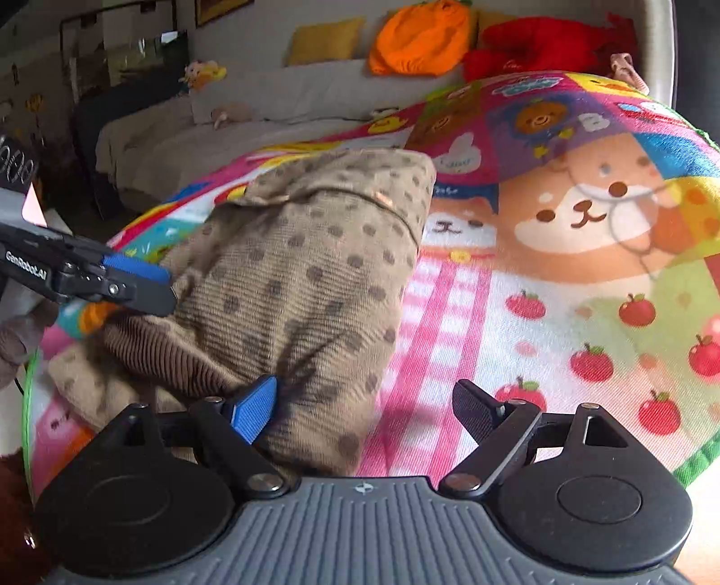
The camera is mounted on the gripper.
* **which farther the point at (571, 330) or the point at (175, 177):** The point at (175, 177)
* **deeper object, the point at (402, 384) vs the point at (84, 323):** The point at (84, 323)
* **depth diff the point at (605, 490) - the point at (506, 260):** -0.22 m
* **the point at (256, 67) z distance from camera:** 1.50 m
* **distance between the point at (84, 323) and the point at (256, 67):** 1.91 m
